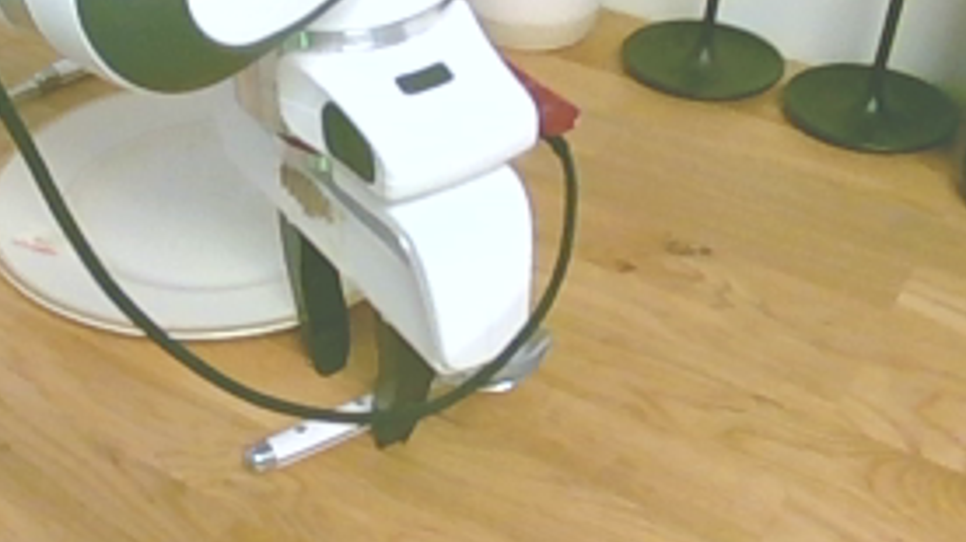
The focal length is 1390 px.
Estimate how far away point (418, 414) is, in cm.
61.2
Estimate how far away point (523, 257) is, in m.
0.505
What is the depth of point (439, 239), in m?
0.485
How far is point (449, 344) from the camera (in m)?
0.509
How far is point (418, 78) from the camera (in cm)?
48.7
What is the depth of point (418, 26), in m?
0.492
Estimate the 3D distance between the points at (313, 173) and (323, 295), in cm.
9.7
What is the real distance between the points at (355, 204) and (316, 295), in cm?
11.2
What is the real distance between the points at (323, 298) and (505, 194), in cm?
17.4
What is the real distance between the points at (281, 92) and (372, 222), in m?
0.063
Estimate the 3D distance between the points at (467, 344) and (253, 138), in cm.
15.9
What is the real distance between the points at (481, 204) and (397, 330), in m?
0.092
